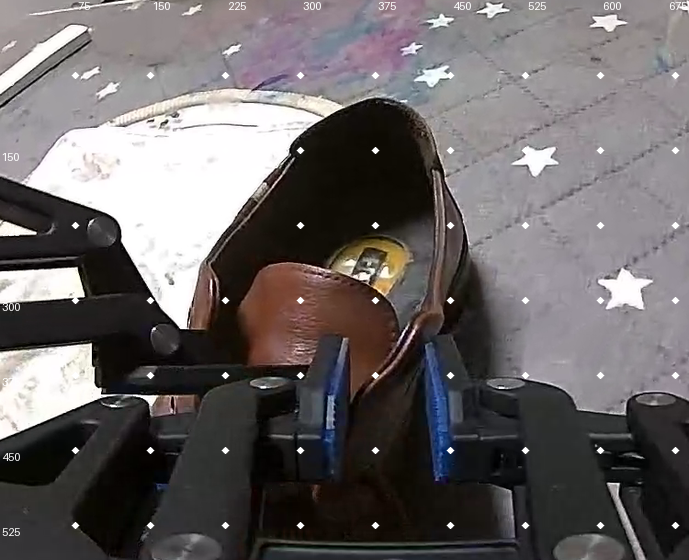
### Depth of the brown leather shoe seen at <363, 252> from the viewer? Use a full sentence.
Measured from the camera, the brown leather shoe seen at <363, 252> is 29.4 cm away.

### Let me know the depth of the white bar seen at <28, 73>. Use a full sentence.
The white bar seen at <28, 73> is at a depth of 61.6 cm.

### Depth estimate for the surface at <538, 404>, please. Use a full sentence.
The depth at the surface at <538, 404> is 9.9 cm.

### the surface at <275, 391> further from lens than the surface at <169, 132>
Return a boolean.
False

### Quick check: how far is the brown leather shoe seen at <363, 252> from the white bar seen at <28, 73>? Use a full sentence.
In the real scene, the brown leather shoe seen at <363, 252> and the white bar seen at <28, 73> are separated by 49.7 cm, point to point.

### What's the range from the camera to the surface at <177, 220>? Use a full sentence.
The surface at <177, 220> appears at a camera distance of 39.4 cm.

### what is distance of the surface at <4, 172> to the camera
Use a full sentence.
The depth of the surface at <4, 172> is 50.7 cm.

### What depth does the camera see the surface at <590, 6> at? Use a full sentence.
The depth at the surface at <590, 6> is 44.1 cm.

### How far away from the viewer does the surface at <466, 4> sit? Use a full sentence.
The depth at the surface at <466, 4> is 48.7 cm.

